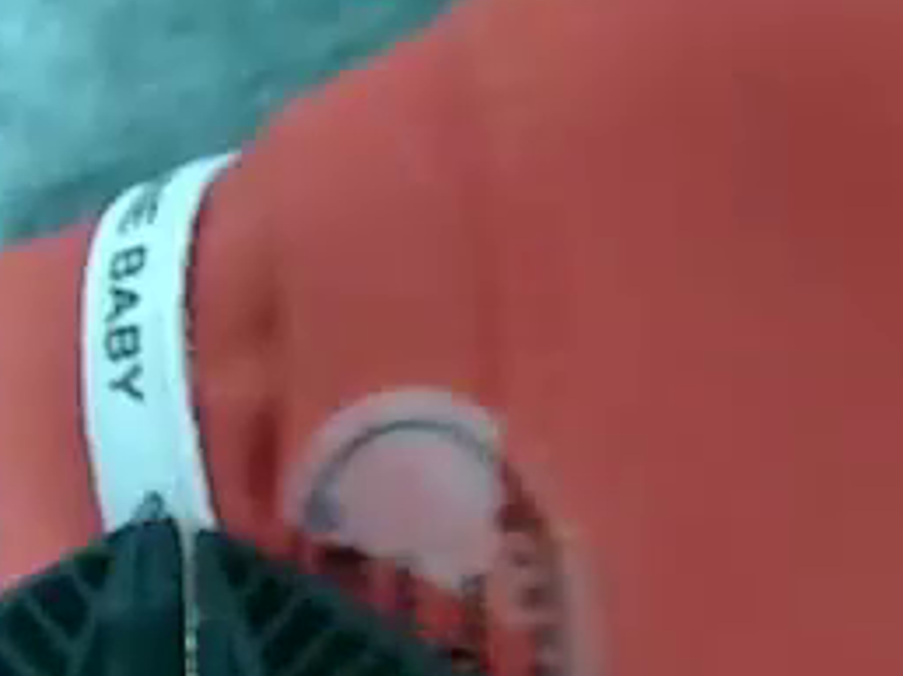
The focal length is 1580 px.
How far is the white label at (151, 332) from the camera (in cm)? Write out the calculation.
Real size ≈ 2.7 cm
Edge pixels: (140, 511), (162, 176)
Size in pixels = √((162 − 140)² + (511 − 176)²) = 336 px
Distance from the camera = focal length × real size / size in pixels = 1580 × 2.7 / 336 = 12.7 cm
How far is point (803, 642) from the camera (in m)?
0.12
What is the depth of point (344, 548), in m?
0.12
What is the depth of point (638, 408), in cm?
12.4
